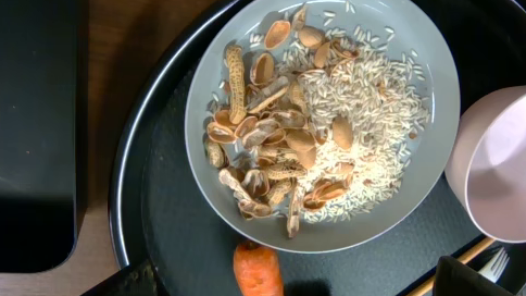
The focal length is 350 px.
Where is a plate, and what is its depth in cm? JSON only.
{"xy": [367, 5], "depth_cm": 21.8}
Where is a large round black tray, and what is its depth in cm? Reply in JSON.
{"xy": [167, 227], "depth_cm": 25.2}
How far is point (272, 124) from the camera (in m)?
0.22
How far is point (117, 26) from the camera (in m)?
0.21
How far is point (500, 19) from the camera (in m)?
0.25
